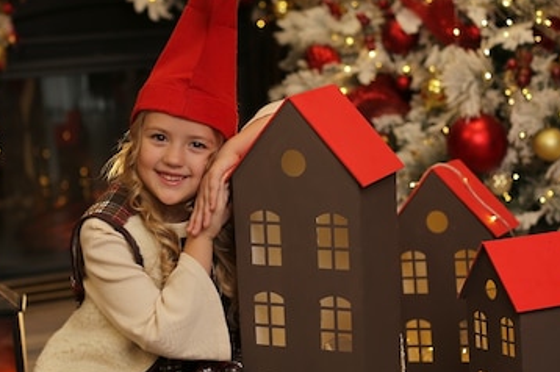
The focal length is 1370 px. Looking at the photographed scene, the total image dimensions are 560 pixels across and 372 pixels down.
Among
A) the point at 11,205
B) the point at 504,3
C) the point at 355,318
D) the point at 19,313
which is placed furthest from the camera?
the point at 11,205

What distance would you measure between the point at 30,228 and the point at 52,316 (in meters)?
0.55

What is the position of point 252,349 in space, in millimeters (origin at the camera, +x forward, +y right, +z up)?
(2463, -49, -294)

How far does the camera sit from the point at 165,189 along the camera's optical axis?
2.54 meters

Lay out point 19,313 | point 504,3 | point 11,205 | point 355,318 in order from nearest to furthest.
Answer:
point 355,318 < point 19,313 < point 504,3 < point 11,205

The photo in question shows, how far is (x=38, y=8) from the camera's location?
4.45 m

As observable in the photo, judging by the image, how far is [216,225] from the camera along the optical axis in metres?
2.49

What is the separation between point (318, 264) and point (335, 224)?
3.2 inches

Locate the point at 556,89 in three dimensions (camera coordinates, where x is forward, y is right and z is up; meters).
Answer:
(3.78, 0.76, 0.26)

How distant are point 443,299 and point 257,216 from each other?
54 cm

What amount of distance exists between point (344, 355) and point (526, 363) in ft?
1.03

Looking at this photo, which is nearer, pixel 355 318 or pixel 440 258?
pixel 355 318

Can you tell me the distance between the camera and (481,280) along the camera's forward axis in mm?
2528

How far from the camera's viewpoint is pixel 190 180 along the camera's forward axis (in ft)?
8.36

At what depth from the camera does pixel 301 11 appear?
4.55 meters

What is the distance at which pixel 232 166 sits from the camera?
2488mm

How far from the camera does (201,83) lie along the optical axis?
250 cm

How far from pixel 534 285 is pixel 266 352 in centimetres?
49

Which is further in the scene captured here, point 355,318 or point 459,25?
point 459,25

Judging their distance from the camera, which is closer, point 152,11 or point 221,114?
point 221,114

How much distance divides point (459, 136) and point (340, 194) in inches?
57.3

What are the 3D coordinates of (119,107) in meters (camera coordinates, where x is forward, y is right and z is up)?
(4.69, -0.55, 0.27)

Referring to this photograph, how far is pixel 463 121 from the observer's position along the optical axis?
3.77m
